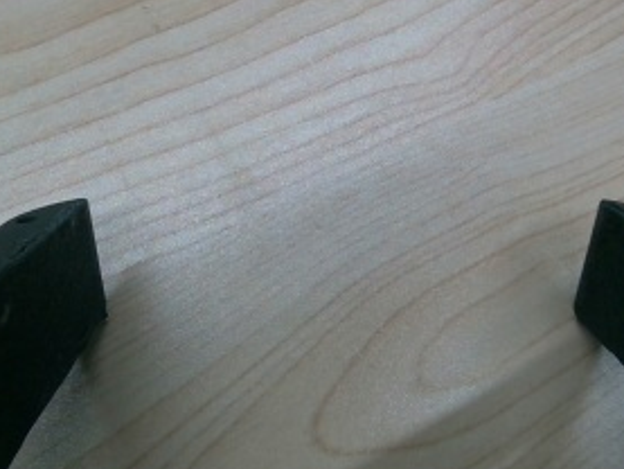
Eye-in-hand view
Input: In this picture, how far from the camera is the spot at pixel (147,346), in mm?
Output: 94 millimetres
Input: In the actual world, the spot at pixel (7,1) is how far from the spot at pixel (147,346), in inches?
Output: 3.8 inches
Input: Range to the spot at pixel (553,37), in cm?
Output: 12.3 centimetres
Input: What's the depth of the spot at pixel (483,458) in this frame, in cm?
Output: 8.8 centimetres
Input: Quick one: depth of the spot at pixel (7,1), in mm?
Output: 123 millimetres
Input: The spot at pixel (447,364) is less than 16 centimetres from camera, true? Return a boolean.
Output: true
